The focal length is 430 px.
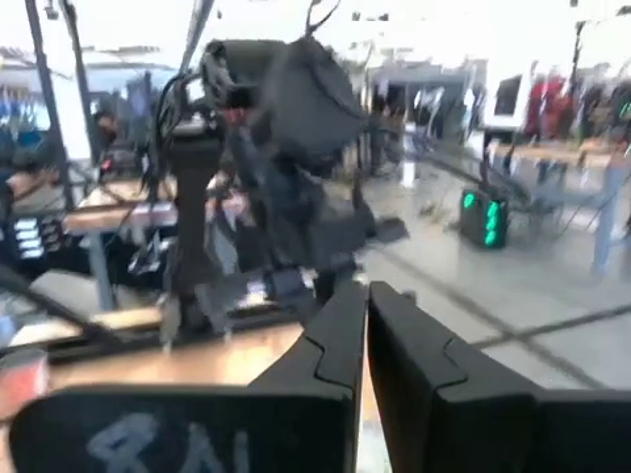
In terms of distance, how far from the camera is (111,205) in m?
1.741

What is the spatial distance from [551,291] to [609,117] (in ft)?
5.565

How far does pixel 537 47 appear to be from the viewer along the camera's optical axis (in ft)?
13.245

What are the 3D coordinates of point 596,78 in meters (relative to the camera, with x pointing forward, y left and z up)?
(3.668, -2.469, 1.393)

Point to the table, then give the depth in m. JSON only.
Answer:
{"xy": [111, 217], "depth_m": 1.634}

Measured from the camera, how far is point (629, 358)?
231.0cm

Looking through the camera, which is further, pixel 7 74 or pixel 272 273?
pixel 7 74

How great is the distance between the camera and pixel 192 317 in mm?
792

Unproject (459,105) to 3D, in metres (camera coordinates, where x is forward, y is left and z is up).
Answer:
(4.524, -1.541, 1.400)

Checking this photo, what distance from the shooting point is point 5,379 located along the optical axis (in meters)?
0.626

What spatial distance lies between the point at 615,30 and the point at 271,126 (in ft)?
15.562

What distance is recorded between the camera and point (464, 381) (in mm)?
62

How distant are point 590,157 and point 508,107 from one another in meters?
0.794

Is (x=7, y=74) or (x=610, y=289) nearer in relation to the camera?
(x=7, y=74)

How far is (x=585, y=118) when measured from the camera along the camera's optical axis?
11.989ft

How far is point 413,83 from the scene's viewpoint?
4568 millimetres

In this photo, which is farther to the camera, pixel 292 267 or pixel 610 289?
pixel 610 289

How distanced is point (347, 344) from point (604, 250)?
4.114 m
